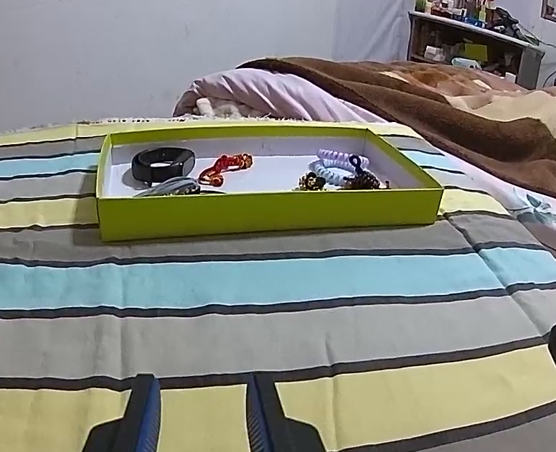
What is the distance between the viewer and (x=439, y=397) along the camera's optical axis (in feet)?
0.69

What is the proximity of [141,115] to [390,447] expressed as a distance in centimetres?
146.5

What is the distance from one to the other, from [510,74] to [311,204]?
2.32 m

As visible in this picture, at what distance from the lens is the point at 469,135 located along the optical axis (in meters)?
0.76

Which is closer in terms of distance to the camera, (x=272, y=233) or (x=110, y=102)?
(x=272, y=233)

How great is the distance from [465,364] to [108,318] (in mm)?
208

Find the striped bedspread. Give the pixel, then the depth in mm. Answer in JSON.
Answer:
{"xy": [179, 339], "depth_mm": 225}

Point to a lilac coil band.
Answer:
[335, 160]

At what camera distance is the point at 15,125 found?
115.6 centimetres

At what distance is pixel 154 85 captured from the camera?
56.86 inches

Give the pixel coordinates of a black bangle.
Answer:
(161,165)

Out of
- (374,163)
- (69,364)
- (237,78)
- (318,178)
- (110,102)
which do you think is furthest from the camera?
(110,102)

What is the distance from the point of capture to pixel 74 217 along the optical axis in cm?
32.2

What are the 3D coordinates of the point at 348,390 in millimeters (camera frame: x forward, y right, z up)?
(208, 37, -81)

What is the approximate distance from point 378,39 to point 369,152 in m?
1.98

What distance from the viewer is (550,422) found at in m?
0.20

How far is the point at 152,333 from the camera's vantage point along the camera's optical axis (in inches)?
8.87

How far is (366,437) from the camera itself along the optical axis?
0.604 ft

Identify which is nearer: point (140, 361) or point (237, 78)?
point (140, 361)

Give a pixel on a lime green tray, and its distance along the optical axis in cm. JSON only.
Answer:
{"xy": [265, 215], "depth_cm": 31.8}

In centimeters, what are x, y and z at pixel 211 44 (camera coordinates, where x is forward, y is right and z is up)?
(152.3, -22.3, 67.2)
